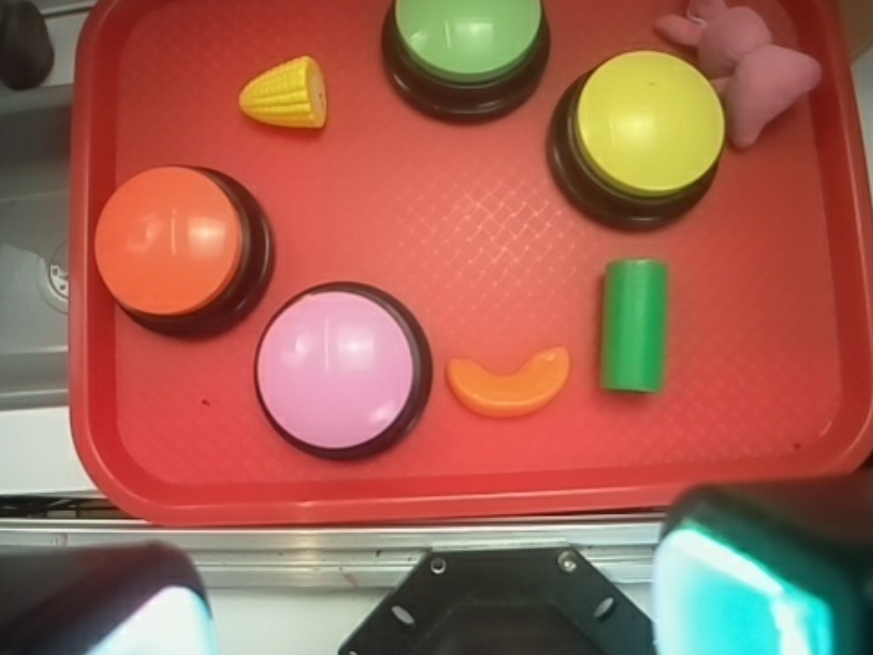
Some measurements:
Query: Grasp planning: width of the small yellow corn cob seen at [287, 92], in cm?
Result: roughly 3.0 cm
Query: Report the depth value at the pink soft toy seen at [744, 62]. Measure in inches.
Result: Close to 11.1 in.
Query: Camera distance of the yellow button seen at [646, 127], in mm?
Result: It's roughly 267 mm from the lens.
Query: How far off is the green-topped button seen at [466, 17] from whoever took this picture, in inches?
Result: Looks like 10.8 in.
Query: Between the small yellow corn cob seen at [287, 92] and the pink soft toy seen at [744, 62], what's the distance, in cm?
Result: About 22.5 cm apart.
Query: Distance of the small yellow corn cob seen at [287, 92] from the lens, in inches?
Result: Depth: 11.3 in.
